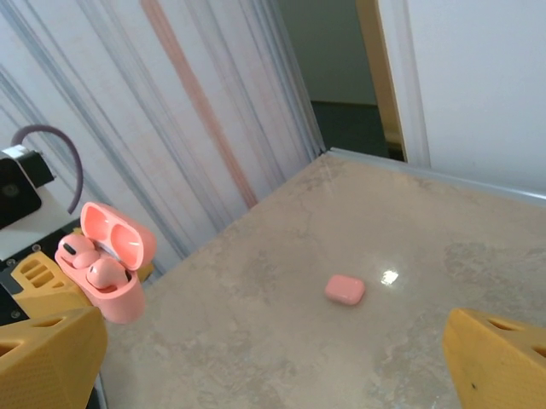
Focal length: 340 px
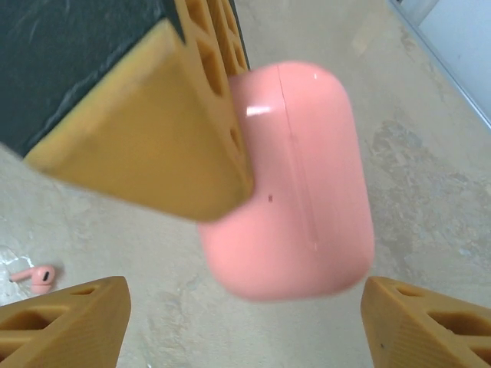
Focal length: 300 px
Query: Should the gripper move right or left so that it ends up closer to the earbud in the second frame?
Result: left
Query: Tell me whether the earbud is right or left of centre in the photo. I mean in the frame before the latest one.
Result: left
